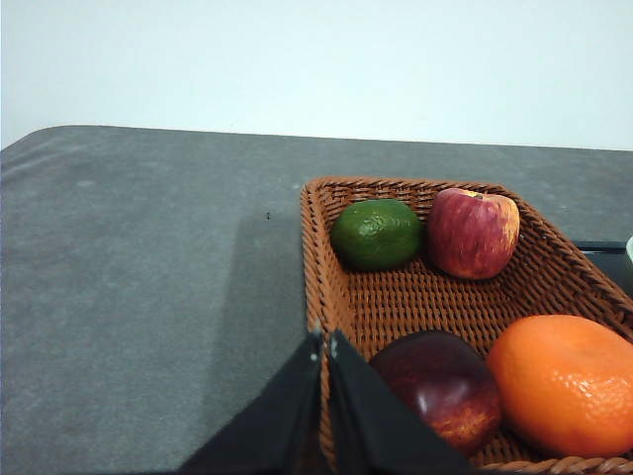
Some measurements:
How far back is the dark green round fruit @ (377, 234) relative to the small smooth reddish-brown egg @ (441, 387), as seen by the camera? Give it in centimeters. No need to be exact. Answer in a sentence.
The distance from the camera to the dark green round fruit @ (377, 234) minus the distance to the small smooth reddish-brown egg @ (441, 387) comes out to 15 centimetres.
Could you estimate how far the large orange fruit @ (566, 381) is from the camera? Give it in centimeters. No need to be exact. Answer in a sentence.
Along the camera's viewing axis, the large orange fruit @ (566, 381) is 21 centimetres out.
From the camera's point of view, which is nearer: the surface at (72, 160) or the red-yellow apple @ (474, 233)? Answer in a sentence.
Between the red-yellow apple @ (474, 233) and the surface at (72, 160), the nearer to the camera turns out to be the red-yellow apple @ (474, 233).
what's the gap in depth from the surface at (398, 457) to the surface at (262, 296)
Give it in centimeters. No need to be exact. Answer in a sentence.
The range offset of the surface at (262, 296) beyond the surface at (398, 457) is 28 centimetres.
